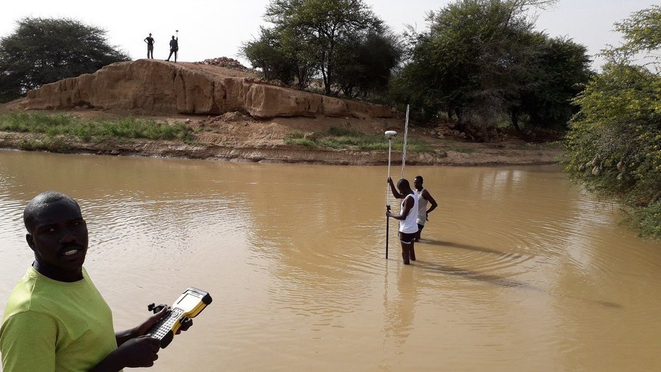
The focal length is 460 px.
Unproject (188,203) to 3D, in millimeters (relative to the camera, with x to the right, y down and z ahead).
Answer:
(-3668, 446, 11906)

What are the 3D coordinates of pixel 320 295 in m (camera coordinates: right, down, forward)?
(-0.13, 1.43, 6.03)

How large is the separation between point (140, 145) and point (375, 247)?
19.1 meters

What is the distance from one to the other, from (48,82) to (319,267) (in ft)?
113

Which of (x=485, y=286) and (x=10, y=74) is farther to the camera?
(x=10, y=74)

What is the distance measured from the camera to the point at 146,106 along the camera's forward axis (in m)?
28.9

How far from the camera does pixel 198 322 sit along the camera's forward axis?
515cm

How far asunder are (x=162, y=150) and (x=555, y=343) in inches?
857

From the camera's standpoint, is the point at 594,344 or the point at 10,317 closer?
the point at 10,317

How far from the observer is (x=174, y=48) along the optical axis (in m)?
29.3

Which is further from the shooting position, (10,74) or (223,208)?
(10,74)

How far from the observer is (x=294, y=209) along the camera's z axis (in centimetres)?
1148

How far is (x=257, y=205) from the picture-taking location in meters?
11.9

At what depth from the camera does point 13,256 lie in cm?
738

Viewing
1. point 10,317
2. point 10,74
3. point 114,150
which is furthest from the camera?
point 10,74

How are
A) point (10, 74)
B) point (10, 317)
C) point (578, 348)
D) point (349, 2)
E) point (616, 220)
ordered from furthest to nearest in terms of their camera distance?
point (10, 74) → point (349, 2) → point (616, 220) → point (578, 348) → point (10, 317)

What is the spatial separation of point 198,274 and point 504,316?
4212 millimetres

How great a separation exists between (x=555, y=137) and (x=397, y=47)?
40.5 ft

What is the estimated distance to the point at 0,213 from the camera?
404 inches

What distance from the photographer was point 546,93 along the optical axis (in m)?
27.6

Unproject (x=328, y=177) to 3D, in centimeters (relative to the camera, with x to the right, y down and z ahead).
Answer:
(-9, -31, 1747)

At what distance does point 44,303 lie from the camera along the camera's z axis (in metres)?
1.68

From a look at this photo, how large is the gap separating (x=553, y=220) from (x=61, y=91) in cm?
3072
